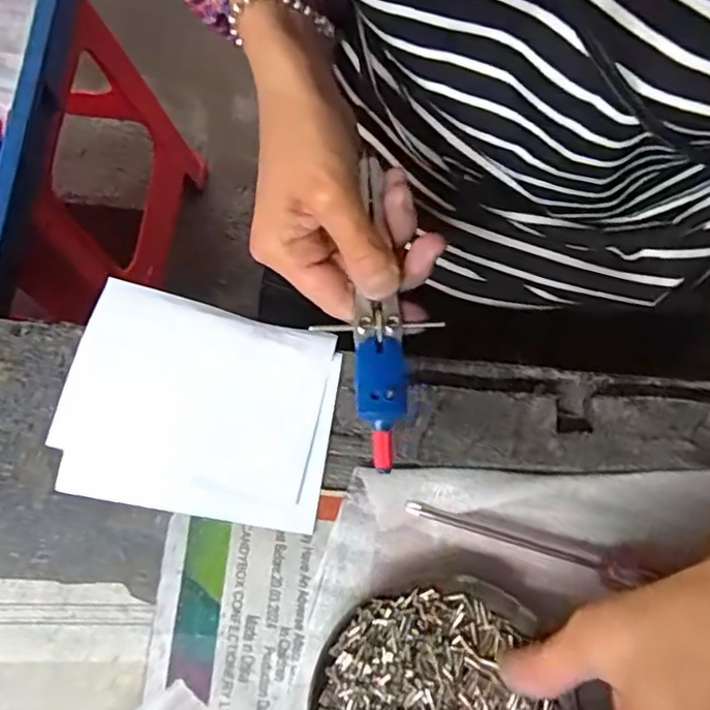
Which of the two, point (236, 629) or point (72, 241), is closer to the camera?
point (236, 629)

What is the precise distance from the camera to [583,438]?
1.048ft

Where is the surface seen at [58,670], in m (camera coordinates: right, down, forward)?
(-0.139, 0.147, 0.304)

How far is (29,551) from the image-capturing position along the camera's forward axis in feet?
1.02

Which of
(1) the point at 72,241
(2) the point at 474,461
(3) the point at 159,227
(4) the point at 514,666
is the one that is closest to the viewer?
(4) the point at 514,666

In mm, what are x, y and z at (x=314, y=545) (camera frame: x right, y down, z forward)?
(-20, 93, 320)

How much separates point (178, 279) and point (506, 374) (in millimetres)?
715

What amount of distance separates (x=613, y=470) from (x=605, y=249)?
14.2cm

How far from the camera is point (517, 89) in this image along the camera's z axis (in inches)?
11.47

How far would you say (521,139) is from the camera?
311mm

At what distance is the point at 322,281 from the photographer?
0.29 meters

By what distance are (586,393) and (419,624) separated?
145 millimetres

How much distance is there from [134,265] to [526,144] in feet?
2.00

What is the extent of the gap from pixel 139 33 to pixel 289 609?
3.968ft

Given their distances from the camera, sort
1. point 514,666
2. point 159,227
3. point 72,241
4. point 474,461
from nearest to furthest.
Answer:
point 514,666
point 474,461
point 72,241
point 159,227

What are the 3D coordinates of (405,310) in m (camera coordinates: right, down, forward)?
(0.023, -0.021, 0.292)

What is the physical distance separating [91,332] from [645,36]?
0.29m

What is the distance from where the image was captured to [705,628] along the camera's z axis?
0.24 meters

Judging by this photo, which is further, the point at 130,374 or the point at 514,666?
the point at 130,374

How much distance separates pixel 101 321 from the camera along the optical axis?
13.20 inches

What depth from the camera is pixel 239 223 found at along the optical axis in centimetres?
100.6

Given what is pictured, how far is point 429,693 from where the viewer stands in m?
0.30

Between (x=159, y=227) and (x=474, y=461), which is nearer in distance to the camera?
(x=474, y=461)
